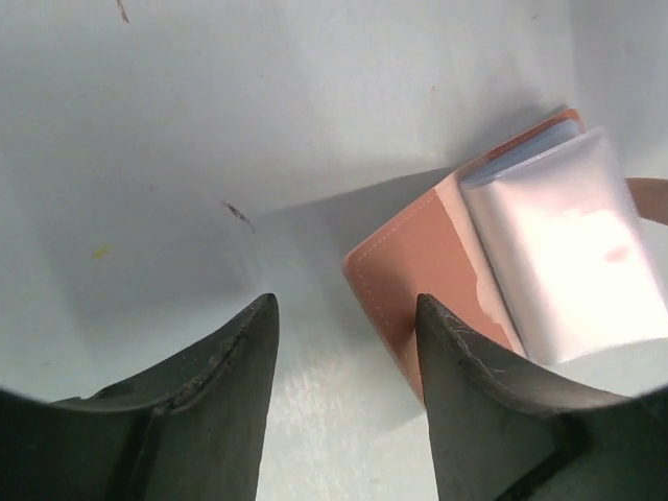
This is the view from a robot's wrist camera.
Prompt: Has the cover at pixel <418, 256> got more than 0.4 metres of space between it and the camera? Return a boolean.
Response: False

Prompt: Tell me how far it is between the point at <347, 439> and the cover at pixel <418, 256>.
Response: 0.078 metres.

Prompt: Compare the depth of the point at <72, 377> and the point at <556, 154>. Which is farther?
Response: The point at <556, 154>.

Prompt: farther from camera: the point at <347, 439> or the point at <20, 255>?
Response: The point at <347, 439>.

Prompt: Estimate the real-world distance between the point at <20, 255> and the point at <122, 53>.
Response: 0.066 metres.

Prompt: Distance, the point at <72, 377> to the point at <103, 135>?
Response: 0.074 metres.

